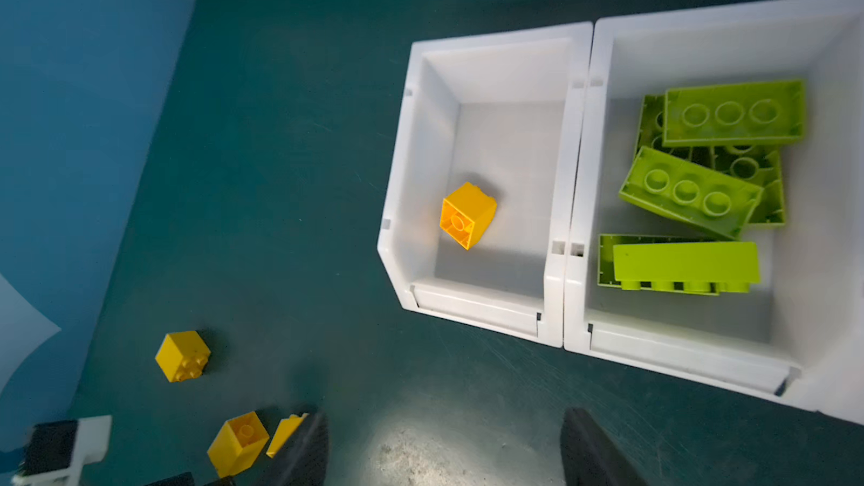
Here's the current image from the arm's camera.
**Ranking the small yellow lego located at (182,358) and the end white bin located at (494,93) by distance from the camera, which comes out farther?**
The small yellow lego is further away.

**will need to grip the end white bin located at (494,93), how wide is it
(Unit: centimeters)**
11.7 centimeters or so.

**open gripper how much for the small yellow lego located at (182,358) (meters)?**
Something like 0.056 meters.

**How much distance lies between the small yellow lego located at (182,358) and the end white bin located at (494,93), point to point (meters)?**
Close to 0.398 meters.

